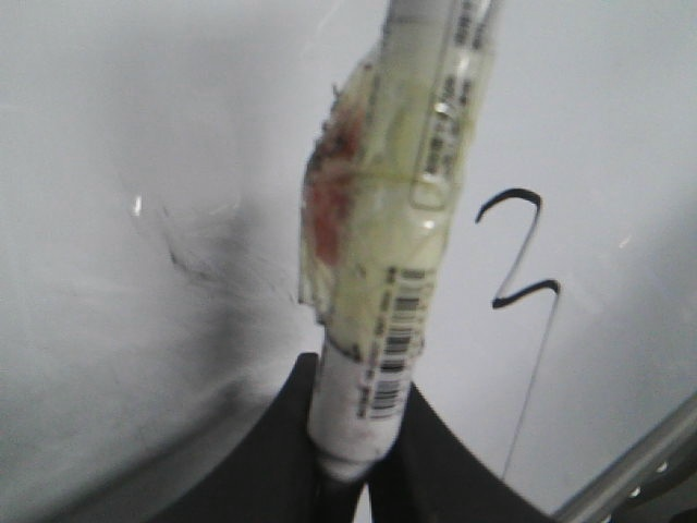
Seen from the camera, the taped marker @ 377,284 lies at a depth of 68 mm.
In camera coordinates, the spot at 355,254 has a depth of 68 mm.
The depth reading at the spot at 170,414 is 131 mm.
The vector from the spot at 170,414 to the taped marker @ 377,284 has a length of 87 mm.
